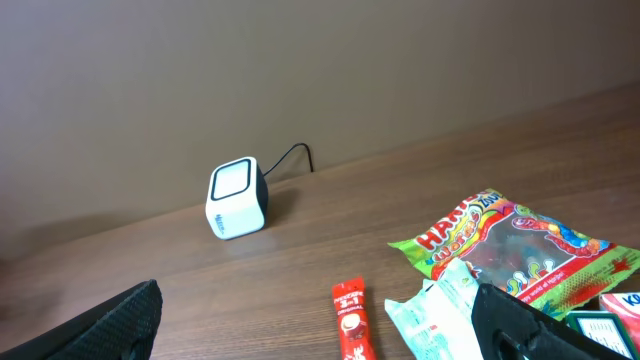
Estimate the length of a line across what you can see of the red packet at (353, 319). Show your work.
Physical size: about 2.8 cm
Edge pixels: (337, 322), (367, 318)
Size in pixels = sqrt((367 - 337)^2 + (322 - 318)^2) = 30 px
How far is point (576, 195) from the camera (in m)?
0.350
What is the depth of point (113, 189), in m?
0.726
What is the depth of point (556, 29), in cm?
49.8
